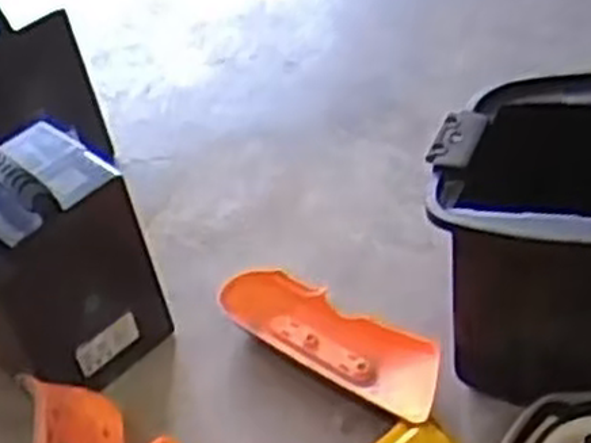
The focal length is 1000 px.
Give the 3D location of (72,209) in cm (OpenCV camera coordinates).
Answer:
(-23.7, -1.3, 107.6)

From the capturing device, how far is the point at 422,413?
1.07 m

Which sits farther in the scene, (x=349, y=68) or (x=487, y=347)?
(x=349, y=68)

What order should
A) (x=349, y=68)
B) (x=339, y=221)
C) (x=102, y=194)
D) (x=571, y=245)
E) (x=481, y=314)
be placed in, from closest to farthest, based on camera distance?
(x=571, y=245)
(x=481, y=314)
(x=102, y=194)
(x=339, y=221)
(x=349, y=68)

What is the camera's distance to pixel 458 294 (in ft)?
3.25

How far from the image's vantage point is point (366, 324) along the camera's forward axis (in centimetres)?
119.2

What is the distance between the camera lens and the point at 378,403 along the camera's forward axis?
1.12 metres

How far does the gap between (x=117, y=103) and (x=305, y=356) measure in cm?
63.1

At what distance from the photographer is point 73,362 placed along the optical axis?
1.19 metres

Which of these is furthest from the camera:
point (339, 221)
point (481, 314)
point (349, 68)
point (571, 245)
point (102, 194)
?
point (349, 68)

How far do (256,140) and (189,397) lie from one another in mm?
503

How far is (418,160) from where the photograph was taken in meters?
1.43

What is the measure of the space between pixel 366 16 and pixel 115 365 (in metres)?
0.81

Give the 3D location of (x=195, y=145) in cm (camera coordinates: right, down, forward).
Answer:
(-15.5, -11.9, 156.7)

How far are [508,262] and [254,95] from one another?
85.0 centimetres

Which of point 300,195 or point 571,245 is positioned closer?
point 571,245

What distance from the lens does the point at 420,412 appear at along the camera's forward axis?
1.08 m

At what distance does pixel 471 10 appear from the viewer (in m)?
1.75

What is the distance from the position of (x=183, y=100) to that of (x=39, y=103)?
305 millimetres

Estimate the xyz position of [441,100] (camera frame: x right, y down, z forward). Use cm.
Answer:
(23.7, -19.6, 160.8)

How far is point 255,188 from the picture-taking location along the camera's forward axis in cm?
147.3

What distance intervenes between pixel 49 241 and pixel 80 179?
7.5 cm

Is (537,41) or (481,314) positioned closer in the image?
(481,314)
